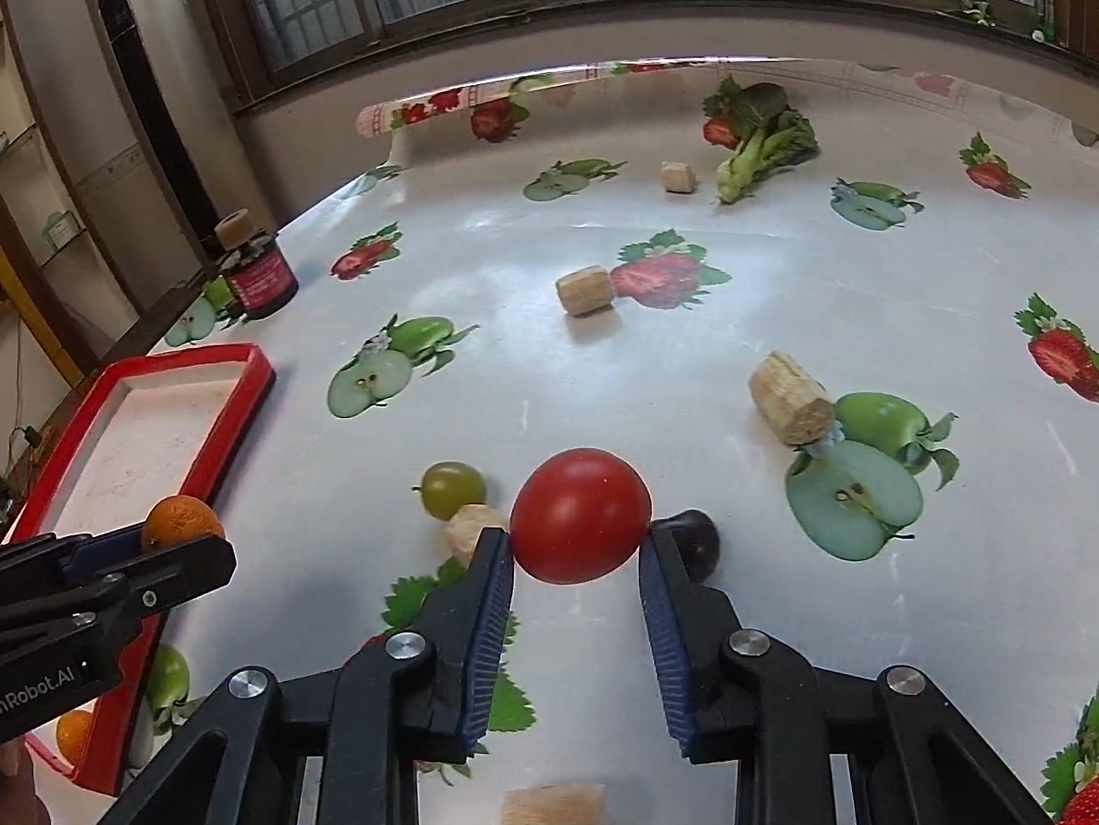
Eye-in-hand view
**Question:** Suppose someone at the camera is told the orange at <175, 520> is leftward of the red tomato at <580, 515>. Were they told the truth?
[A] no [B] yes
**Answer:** B

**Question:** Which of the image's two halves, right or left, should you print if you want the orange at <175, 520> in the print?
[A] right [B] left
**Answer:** B

